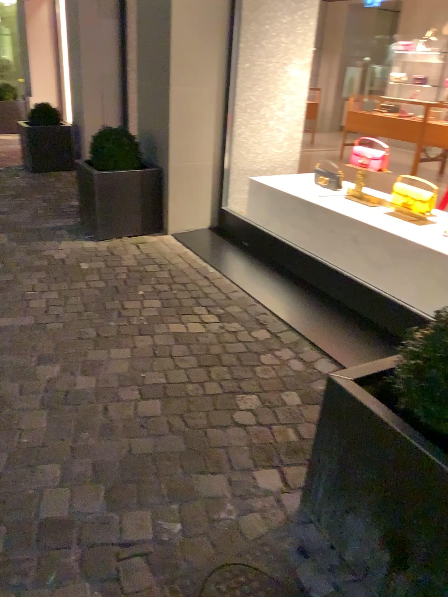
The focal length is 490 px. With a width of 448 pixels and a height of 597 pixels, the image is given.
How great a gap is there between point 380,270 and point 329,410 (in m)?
1.66

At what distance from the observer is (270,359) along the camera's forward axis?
2383 mm

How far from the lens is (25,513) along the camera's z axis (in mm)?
1462

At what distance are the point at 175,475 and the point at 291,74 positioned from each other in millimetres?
3307

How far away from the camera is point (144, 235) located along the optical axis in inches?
155

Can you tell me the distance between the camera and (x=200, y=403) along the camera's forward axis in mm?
2031

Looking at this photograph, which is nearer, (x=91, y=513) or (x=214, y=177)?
(x=91, y=513)

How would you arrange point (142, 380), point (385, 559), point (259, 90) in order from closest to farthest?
point (385, 559), point (142, 380), point (259, 90)

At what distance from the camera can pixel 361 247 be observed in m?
2.96

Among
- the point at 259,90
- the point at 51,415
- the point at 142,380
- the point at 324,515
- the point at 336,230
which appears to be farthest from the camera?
the point at 259,90

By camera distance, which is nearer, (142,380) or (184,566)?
(184,566)

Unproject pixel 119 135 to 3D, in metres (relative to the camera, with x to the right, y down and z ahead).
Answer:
(-0.80, -1.21, 3.82)

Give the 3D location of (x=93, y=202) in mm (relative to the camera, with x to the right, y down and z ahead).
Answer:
(-952, -654, 3629)

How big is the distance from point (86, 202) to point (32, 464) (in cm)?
241

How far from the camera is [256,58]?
3734 millimetres

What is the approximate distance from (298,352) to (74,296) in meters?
1.31

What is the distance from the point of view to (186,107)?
3633mm

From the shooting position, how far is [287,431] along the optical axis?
6.33 feet

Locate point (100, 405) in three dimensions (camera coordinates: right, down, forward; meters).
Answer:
(-0.48, 0.45, 1.94)

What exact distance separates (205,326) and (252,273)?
31.0 inches

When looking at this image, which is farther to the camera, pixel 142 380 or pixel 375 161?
pixel 375 161

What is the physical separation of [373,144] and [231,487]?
8.38 ft

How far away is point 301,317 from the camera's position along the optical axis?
2.75 metres
